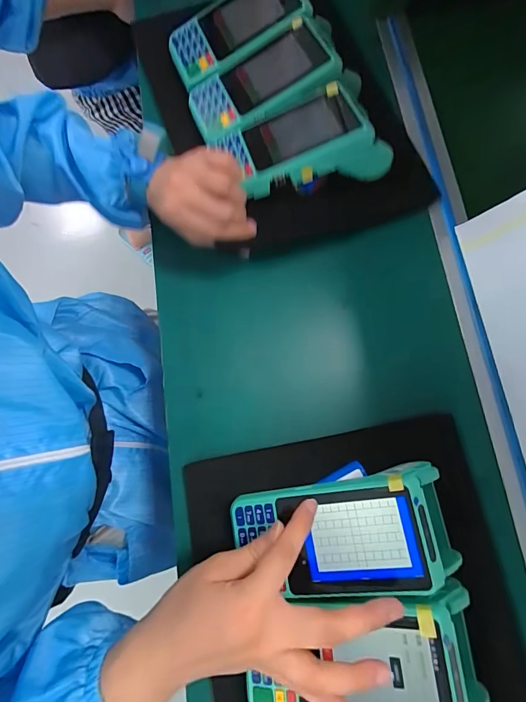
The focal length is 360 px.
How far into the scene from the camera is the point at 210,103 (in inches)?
14.15

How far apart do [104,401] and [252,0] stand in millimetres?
440

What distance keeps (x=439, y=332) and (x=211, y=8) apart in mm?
413

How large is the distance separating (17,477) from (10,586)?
0.060m

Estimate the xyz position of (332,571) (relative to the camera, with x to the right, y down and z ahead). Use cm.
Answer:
(5.1, 16.0, 28.4)

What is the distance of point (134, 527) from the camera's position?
1.392 feet

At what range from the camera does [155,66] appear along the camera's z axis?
420 mm

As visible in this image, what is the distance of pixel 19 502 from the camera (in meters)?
0.220

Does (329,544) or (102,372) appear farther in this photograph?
(102,372)

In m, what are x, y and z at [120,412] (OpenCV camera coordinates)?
(-0.157, 0.064, 0.399)

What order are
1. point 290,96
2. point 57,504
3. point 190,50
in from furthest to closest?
point 190,50
point 290,96
point 57,504

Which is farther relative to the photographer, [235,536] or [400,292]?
[400,292]

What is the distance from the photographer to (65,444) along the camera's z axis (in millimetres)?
254

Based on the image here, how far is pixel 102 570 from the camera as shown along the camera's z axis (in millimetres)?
456

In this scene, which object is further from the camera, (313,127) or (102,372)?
(102,372)

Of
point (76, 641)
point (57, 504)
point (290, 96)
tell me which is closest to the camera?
point (57, 504)

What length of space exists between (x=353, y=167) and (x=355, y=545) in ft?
1.036

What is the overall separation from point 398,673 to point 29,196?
50.0 cm

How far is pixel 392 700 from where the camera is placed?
26.3 cm

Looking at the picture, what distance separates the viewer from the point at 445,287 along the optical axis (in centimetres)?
38.1

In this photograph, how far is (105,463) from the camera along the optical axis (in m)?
0.397

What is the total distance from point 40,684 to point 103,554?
0.195 m

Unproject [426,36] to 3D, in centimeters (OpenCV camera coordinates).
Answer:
(19.9, -38.7, 41.8)
